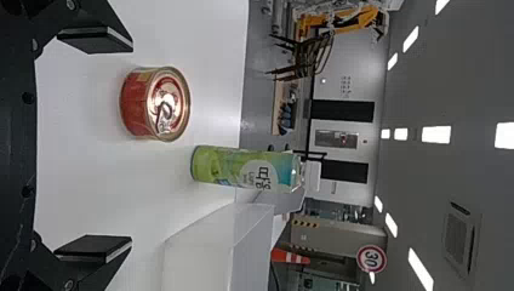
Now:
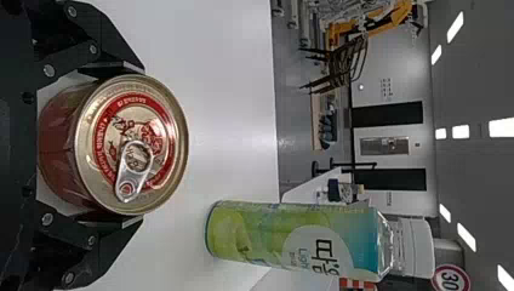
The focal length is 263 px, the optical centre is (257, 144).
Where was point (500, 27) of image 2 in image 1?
[443, 46]
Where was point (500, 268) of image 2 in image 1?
[410, 250]
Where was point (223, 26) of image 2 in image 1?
[214, 25]
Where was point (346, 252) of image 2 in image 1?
[275, 174]
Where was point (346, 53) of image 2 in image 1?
[312, 47]
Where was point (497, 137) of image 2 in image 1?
[427, 142]
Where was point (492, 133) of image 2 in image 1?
[424, 138]
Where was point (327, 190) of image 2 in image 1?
hidden
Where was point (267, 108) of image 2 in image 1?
[237, 88]
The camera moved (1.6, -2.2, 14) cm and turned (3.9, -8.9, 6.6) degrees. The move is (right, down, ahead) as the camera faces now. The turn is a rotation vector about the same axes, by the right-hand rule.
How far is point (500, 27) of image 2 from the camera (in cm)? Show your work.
Match in image 1: (443, 46)
Lens distortion: small
Corrected for the turn = (443, 46) rotated by (-3.9, 8.9, -6.6) degrees = (492, 29)
Disparity in x = 492 − 500 = -8 px, too small to triangulate
Depth by eye ≈ 387.2 cm
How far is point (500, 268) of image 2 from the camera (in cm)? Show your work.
Match in image 1: (410, 250)
Lens distortion: small
Corrected for the turn = (410, 250) rotated by (-3.9, 8.9, -6.6) degrees = (491, 262)
Disparity in x = 491 − 500 = -9 px, too small to triangulate
Depth by eye ≈ 413.7 cm
